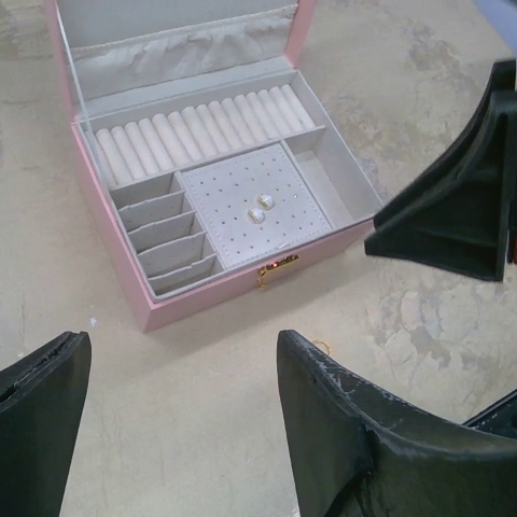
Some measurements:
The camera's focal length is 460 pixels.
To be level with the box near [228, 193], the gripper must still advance 0.226m.
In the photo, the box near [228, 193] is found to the right of the gripper.
